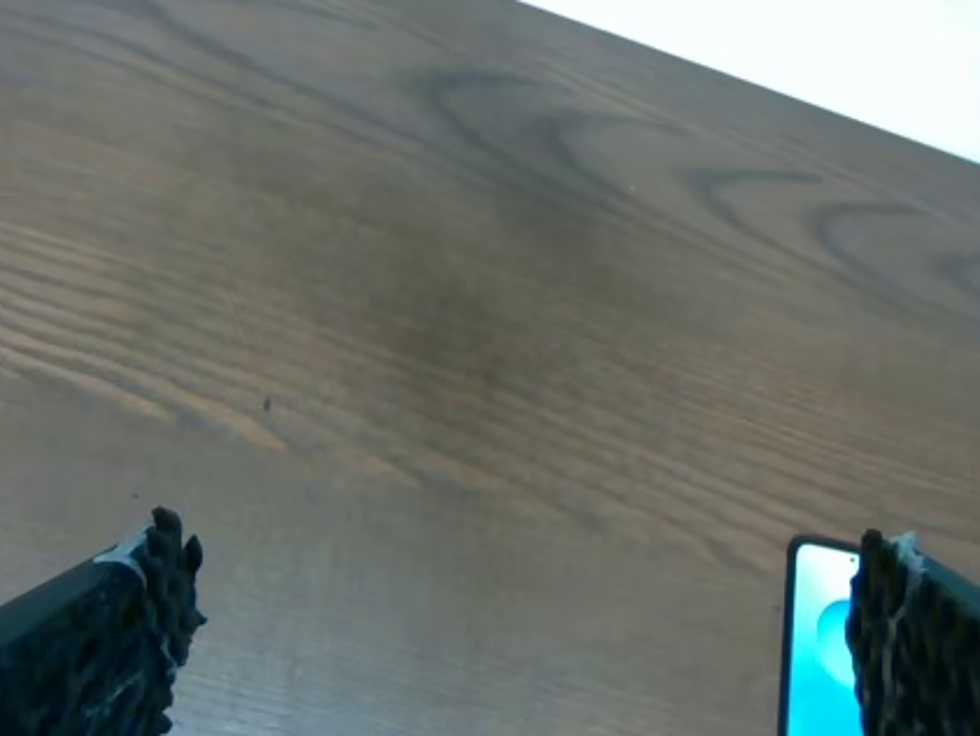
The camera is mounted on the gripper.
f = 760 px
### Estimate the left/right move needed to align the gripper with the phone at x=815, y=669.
Close to 159 mm to the right.

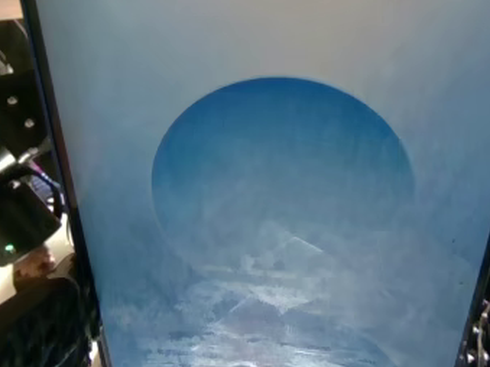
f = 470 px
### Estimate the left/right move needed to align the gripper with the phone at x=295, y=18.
Close to 2 mm to the right.

